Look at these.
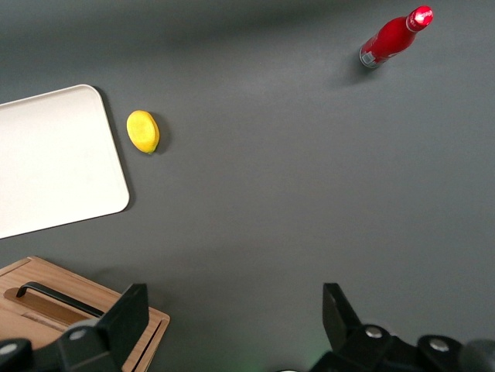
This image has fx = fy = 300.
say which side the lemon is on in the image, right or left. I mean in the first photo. Left
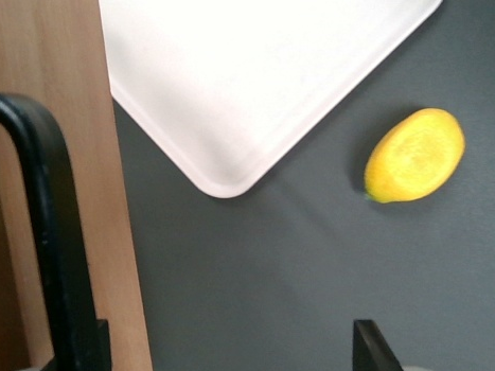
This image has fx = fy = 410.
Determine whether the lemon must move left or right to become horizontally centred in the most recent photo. Left
